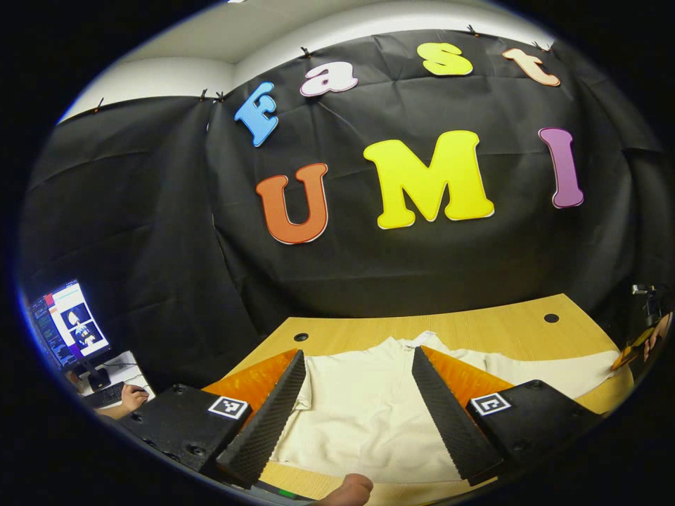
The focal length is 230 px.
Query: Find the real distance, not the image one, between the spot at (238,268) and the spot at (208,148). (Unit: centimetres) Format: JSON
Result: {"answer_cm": 66.6}
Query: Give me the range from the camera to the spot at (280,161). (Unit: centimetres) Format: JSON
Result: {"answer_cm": 75.0}
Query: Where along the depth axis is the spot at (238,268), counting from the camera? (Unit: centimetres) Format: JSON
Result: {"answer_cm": 93.2}
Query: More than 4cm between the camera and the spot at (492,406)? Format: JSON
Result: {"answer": true}
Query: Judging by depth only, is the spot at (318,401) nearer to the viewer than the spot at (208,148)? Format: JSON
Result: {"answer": true}
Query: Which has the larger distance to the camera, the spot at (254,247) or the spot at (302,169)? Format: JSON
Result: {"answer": "spot at (254,247)"}
